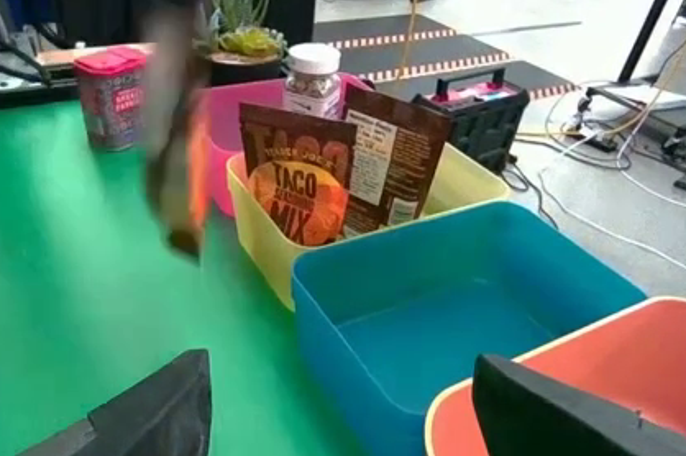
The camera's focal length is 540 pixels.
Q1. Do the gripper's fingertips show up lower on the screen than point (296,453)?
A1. no

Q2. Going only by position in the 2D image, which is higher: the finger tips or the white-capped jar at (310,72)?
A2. the white-capped jar at (310,72)

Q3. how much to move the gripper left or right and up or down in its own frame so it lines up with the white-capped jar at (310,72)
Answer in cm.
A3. left by 0.1 cm and up by 6.2 cm

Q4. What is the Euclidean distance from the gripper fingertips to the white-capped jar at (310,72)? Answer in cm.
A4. 39.9 cm

